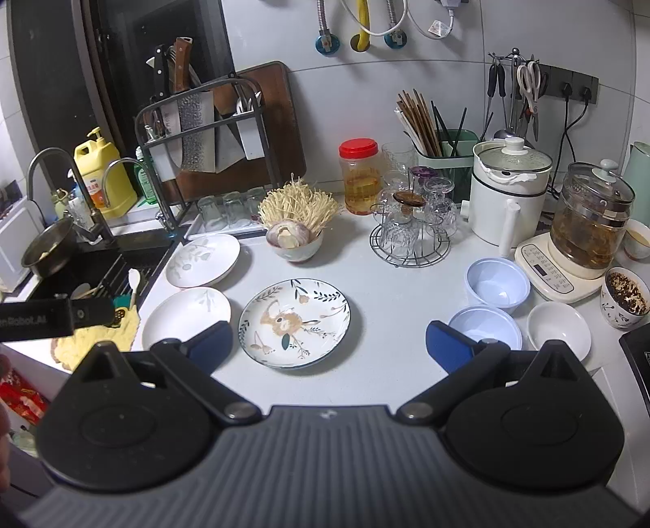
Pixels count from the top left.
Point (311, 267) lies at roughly 608 millimetres from the camera.
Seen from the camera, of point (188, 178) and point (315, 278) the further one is point (188, 178).
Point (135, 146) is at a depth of 890 millimetres.
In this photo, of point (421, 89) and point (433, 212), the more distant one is point (421, 89).
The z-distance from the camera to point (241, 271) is 630 millimetres.
